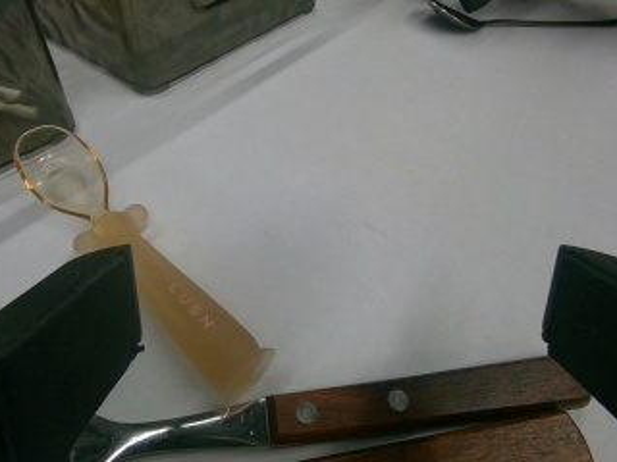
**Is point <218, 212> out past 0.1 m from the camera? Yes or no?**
Yes

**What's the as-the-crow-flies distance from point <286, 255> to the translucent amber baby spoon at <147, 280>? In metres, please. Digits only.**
0.05

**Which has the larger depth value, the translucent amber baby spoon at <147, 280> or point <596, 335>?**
translucent amber baby spoon at <147, 280>

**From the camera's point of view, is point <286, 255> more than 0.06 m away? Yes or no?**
Yes

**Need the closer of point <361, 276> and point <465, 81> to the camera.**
point <361, 276>

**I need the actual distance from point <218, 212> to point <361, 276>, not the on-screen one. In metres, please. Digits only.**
0.06

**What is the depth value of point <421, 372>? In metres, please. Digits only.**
0.14

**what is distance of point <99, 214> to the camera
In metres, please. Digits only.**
0.15

